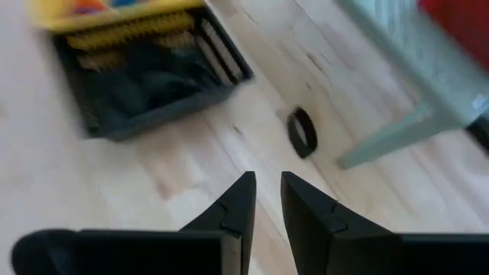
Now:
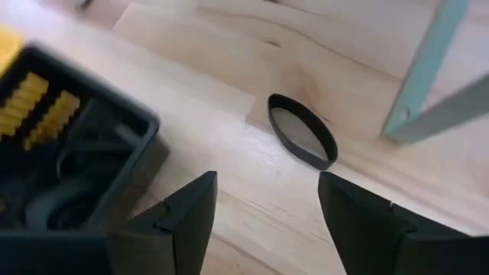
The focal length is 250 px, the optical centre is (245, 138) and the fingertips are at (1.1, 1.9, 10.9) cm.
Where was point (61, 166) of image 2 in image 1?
[181, 66]
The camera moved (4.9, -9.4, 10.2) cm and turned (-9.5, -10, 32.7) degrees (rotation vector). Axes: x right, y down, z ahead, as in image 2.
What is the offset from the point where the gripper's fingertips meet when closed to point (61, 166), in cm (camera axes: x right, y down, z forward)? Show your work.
Match in image 1: (181, 66)
Lens distortion: small
Without the rotation = (181, 66) rotated by (9.5, 10, -32.7) degrees = (182, 60)
Shift in x = 182 − 61 = 121 px
Pixels from centre = 182 − 245 = -63 px
Depth = (focal length × move right − pixels from centre × move ahead) ÷ shift = (250 × 4.9 − (-63) × 10.2) ÷ 121 = (1225 − (-642.6)) ÷ 121 = 1867.6 ÷ 121 = 15.4 cm
Right of the camera = (x − centre x) × depth ÷ focal length = (61 − 245) × 15.4 ÷ 250 = -11.3 cm
Down from the camera = (y − centre y) × depth ÷ focal length = (166 − 138) × 15.4 ÷ 250 = 1.7 cm
From the fingertips = (right, down, depth) − fingertips = (-11.3, 1.7, 15.4) − (1.1, 1.9, 10.9) = (-12.4, -0.2, 4.5) cm
Would the fingertips close on that exact spot? no
